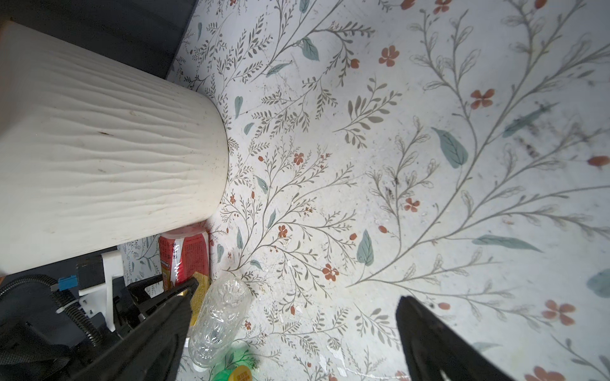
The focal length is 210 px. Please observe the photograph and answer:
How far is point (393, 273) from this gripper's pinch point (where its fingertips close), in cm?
14.0

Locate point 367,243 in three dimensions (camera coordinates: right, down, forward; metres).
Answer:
(0.072, 0.053, 0.210)

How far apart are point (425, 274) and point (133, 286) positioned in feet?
1.348

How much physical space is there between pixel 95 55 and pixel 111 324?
31.3cm

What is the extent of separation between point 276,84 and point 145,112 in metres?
0.155

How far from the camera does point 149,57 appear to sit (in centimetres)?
44.5

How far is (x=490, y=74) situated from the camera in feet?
0.494

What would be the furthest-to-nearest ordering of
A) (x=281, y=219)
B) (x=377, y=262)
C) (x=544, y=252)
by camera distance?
(x=281, y=219), (x=377, y=262), (x=544, y=252)

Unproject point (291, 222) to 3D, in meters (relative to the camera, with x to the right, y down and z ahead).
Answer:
(-0.004, 0.042, 0.267)

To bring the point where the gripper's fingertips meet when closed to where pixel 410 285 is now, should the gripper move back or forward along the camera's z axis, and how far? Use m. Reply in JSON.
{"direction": "forward", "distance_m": 0.094}

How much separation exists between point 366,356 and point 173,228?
0.985 feet

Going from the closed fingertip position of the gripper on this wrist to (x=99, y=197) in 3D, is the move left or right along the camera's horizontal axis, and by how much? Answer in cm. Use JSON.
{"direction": "left", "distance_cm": 19.3}

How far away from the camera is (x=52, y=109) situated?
178 mm

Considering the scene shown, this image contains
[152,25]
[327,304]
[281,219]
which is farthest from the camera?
[152,25]

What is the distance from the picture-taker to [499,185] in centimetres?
15.1

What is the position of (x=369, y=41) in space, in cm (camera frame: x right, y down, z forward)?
(7.0, -12.7, 19.9)

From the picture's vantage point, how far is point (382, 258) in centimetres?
20.2

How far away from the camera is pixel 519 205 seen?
145 mm

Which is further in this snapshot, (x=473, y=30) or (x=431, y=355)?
(x=473, y=30)

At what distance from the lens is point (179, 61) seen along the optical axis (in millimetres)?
413

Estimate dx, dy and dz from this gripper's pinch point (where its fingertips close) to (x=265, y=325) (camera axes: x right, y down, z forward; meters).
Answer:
(-0.039, 0.135, 0.210)

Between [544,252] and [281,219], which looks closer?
[544,252]

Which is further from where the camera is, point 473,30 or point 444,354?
point 473,30

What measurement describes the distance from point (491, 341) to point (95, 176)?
35.9 cm

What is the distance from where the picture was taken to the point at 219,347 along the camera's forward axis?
298mm

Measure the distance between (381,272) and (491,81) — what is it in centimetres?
16.5

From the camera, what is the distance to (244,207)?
0.319 metres
